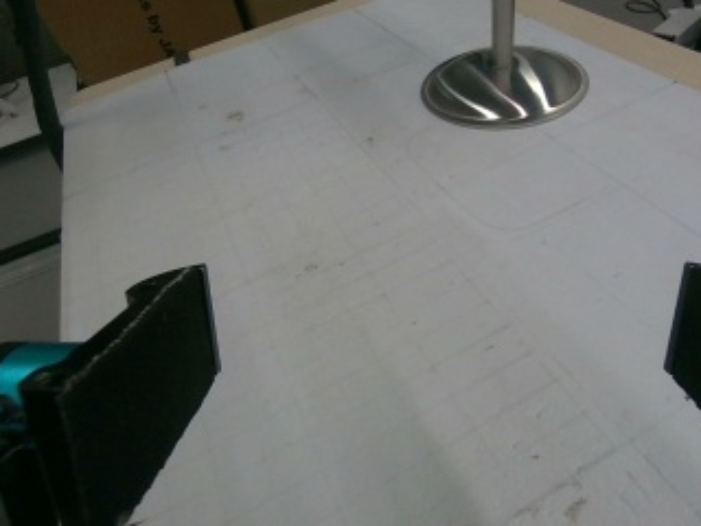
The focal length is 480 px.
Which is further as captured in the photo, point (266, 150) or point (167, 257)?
point (266, 150)

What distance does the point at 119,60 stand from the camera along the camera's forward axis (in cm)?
175.5

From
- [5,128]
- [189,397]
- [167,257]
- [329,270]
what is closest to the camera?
[189,397]

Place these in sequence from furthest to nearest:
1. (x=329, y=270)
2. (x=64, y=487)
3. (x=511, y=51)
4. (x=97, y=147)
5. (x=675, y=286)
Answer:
(x=97, y=147) > (x=511, y=51) > (x=329, y=270) > (x=675, y=286) > (x=64, y=487)

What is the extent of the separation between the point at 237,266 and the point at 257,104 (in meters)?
0.23

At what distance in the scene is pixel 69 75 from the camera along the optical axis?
2.18 m

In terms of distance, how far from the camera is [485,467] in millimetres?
207

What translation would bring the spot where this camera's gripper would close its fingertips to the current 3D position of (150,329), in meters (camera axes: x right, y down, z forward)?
(-0.046, 0.003, -0.042)

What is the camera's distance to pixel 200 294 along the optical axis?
8.2 cm

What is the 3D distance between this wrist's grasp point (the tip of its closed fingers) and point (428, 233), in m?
0.21

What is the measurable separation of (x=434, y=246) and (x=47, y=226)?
5.124 feet

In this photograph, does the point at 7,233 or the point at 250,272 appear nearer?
the point at 250,272

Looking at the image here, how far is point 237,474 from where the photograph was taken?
0.23 m

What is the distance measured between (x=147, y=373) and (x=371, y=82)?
17.77 inches

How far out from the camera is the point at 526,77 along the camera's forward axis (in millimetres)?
405

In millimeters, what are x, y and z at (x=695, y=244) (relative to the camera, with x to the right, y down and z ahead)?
(202, -11, 261)

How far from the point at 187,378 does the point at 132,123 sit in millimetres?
508

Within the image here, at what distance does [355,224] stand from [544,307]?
0.459 feet

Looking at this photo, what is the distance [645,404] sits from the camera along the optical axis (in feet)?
0.68

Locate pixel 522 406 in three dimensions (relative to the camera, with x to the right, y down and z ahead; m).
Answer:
(0.082, 0.069, 0.222)

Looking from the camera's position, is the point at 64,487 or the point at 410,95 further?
the point at 410,95

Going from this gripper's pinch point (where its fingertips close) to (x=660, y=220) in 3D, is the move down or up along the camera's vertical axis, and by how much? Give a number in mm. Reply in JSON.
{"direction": "up", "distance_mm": 33}

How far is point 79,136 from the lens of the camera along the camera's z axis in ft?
1.70

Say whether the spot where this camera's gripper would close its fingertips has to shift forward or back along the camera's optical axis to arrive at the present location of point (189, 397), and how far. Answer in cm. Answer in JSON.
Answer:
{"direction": "back", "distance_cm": 3.4}

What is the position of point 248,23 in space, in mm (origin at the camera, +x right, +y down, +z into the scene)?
(-374, -892, 1798)

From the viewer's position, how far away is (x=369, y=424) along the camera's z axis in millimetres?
233

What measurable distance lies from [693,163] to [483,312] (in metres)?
0.19
